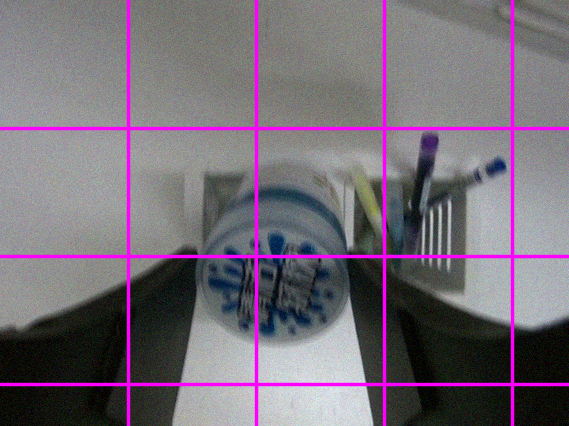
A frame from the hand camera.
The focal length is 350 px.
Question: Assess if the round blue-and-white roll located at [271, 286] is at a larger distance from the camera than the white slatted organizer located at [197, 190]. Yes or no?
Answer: no

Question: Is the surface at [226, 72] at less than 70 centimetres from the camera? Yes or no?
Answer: yes

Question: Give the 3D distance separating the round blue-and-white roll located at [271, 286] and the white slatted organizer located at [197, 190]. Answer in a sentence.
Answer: The round blue-and-white roll located at [271, 286] and the white slatted organizer located at [197, 190] sit about 9.7 centimetres from each other.

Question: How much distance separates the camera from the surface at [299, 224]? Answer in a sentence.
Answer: Looking through the camera, the surface at [299, 224] is about 12.8 centimetres away.

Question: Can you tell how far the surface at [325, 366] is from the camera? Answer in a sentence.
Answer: The camera is separated from the surface at [325, 366] by 34.8 centimetres.

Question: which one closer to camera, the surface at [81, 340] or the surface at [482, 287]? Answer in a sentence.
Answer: Of the two, the surface at [81, 340] and the surface at [482, 287], the one nearest the camera is the surface at [81, 340].

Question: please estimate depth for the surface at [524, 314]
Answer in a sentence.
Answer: The estimated depth of the surface at [524, 314] from the camera is 36.4 centimetres.

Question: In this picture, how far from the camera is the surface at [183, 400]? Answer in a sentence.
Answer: The z-distance from the camera to the surface at [183, 400] is 33.8 centimetres.

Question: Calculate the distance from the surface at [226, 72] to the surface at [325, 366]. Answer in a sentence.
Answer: The estimated distance from the surface at [325, 366] to the surface at [226, 72] is 30.6 centimetres.

